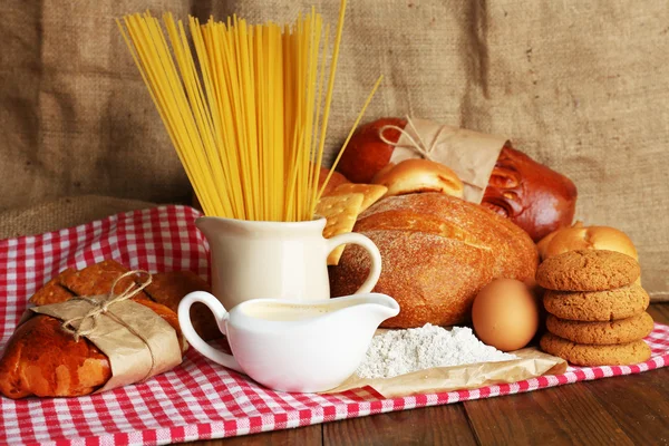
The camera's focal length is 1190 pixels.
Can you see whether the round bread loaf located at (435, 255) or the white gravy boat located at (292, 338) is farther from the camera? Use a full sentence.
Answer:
For the round bread loaf located at (435, 255) versus the white gravy boat located at (292, 338), the deeper object is the round bread loaf.
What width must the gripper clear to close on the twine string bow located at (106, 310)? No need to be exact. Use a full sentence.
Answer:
The span of the twine string bow located at (106, 310) from edge to edge is 68 mm.
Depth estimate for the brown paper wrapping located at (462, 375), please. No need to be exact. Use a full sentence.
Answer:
The distance from the camera to the brown paper wrapping located at (462, 375) is 797 mm.
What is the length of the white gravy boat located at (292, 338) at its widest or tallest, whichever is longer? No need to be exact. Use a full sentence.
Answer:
Based on the photo, the length of the white gravy boat located at (292, 338) is estimated at 136 mm.
